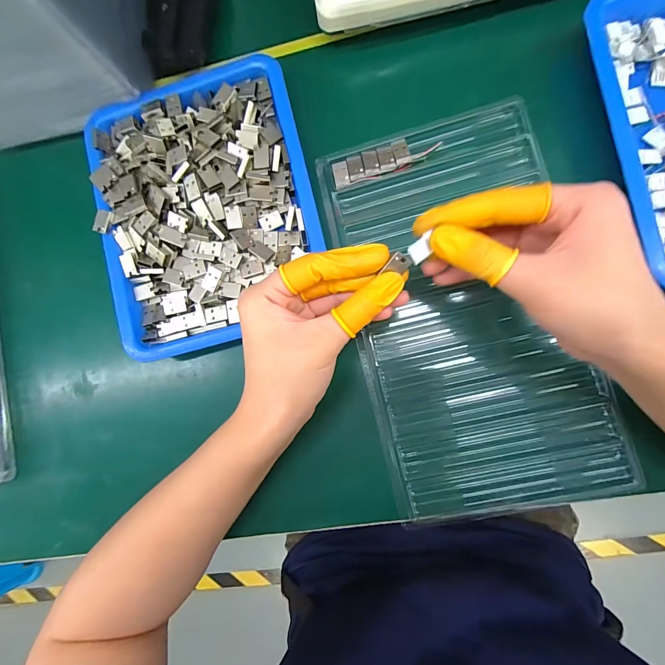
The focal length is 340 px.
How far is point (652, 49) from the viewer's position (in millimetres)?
238

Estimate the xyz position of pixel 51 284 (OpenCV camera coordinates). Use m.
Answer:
(-0.261, -0.045, 0.312)

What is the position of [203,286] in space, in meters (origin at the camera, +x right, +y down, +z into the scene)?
(-0.101, -0.036, 0.263)

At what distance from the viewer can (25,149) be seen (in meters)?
0.34

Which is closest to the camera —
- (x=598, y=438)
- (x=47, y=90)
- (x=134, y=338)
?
(x=598, y=438)

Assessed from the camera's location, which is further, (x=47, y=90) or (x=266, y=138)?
(x=47, y=90)

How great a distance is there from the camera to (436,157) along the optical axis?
0.861ft

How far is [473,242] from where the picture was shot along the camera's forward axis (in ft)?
0.55

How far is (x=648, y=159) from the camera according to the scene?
0.24m

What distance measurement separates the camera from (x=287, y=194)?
26.6 centimetres

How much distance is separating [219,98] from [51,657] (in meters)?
0.40

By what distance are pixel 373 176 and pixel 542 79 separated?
0.16 metres

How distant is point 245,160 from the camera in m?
0.26

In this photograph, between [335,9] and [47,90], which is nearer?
[335,9]

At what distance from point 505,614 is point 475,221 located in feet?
0.92

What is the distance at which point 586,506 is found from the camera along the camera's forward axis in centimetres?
96.8

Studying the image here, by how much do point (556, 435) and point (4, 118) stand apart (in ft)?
1.86

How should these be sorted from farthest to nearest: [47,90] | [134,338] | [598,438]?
1. [47,90]
2. [134,338]
3. [598,438]

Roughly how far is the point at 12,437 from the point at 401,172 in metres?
0.41

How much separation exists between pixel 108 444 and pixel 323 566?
0.27 metres

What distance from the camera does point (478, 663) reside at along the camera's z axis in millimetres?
218

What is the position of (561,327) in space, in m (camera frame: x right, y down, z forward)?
(0.111, -0.002, 0.164)

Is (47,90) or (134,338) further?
(47,90)
